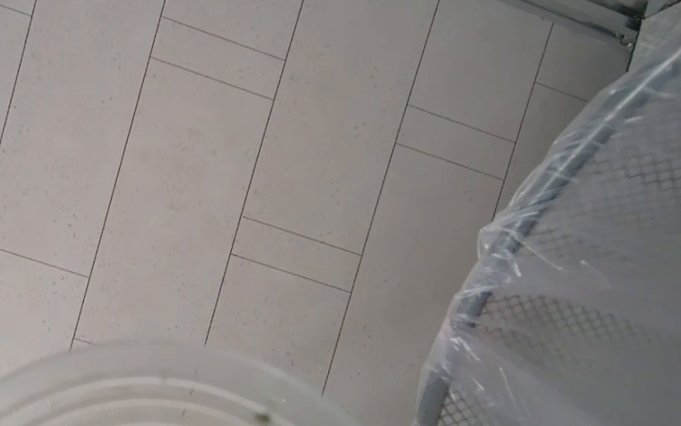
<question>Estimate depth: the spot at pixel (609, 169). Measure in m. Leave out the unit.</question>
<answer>0.214</answer>
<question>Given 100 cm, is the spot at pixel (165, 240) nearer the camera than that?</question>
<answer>Yes.</answer>
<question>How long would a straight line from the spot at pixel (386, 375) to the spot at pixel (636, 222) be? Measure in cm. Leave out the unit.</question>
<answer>43.6</answer>
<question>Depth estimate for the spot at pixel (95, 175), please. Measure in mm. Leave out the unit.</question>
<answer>523</answer>
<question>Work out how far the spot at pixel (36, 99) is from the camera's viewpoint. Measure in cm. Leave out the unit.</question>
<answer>50.7</answer>
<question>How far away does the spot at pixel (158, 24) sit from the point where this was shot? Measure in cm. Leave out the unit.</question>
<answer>55.9</answer>
